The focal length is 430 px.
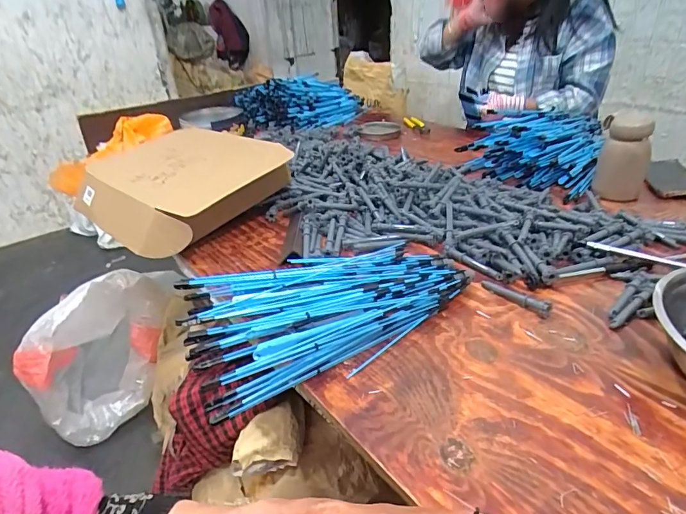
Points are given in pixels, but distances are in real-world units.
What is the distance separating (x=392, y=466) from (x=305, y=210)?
51.6 cm

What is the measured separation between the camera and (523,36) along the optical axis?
1356 mm

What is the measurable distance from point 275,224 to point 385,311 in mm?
382

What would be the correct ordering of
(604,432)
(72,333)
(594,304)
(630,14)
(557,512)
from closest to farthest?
(557,512)
(604,432)
(594,304)
(72,333)
(630,14)

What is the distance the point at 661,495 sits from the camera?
0.344 metres

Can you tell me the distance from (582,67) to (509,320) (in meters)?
1.062

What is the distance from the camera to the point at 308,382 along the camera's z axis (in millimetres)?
466

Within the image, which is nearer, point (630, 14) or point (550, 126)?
point (550, 126)

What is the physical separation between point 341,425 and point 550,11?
134.0 centimetres

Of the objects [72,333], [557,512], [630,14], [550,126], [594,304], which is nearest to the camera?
[557,512]

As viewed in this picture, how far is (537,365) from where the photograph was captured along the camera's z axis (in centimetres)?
47.2

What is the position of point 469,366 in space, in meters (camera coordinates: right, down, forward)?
(0.139, 0.120, 0.475)

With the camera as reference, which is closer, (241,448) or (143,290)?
(241,448)

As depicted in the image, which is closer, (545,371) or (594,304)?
(545,371)

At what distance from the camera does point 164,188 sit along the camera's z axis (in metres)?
0.773

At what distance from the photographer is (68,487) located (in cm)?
29.8

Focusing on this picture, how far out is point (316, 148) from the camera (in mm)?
1039

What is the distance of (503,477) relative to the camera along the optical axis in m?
0.362

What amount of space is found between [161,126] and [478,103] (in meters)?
0.914

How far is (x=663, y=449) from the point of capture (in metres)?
0.378

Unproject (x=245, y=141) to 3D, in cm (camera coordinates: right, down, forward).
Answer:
(-21.2, -25.0, 93.5)

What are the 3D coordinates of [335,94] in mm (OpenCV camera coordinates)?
(-29, -652, 1730)

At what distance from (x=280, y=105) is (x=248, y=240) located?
37.07 inches
